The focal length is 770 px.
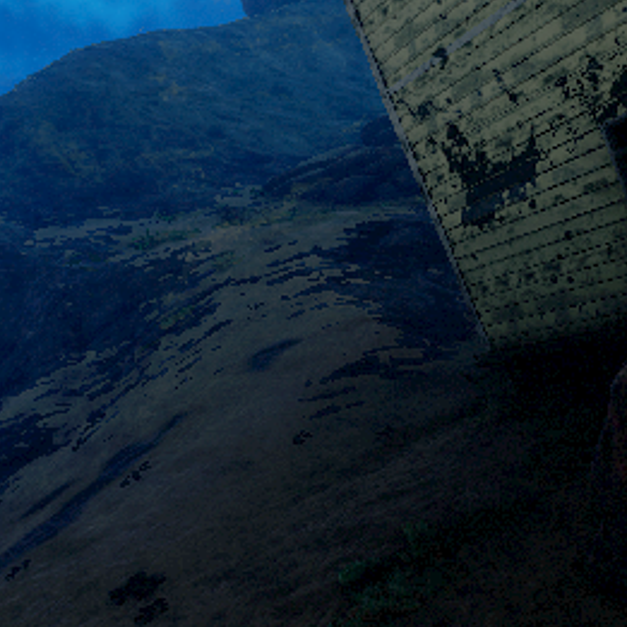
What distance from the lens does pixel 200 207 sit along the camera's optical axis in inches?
1536

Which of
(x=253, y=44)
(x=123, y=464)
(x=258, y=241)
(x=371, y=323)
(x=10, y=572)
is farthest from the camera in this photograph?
(x=253, y=44)

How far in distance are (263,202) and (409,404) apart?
24.4m

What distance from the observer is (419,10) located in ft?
32.2

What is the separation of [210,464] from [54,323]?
16839 millimetres

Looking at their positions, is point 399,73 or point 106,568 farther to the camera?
point 106,568

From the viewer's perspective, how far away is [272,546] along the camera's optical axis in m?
10.3

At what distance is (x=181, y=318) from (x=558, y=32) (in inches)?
728

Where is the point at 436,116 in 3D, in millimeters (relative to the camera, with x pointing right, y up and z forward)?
(1704, 2670, 10264)

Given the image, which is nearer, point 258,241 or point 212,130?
point 258,241

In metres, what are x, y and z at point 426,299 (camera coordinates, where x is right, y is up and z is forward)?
(3.36, 0.42, 21.95)

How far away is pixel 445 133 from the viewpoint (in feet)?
33.6

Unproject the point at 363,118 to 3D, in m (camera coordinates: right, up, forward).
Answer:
(4.16, 14.70, 58.24)

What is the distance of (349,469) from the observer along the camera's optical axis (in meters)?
12.4

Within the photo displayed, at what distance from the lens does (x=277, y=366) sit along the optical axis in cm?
1845

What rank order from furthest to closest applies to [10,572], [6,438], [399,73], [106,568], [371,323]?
[6,438], [371,323], [10,572], [106,568], [399,73]

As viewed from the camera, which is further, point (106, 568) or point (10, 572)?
point (10, 572)

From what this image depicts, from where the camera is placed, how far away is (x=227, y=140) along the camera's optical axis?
48.1 metres

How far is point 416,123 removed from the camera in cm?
1061

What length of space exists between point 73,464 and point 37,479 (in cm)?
179

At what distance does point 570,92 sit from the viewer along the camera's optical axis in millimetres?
8302

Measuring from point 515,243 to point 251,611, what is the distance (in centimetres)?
544

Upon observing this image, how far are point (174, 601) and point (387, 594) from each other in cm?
369
